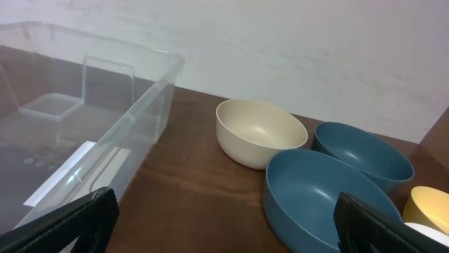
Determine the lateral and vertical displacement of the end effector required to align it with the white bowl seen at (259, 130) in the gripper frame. Right 3.0 inches, down 5.5 inches
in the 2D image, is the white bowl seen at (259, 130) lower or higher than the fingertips Higher
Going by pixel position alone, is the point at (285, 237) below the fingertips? Yes
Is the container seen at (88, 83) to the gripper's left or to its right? Left
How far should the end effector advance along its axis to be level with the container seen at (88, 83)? Approximately 13.2 inches
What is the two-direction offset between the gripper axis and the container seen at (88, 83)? Left 9.8 inches, down 1.3 inches
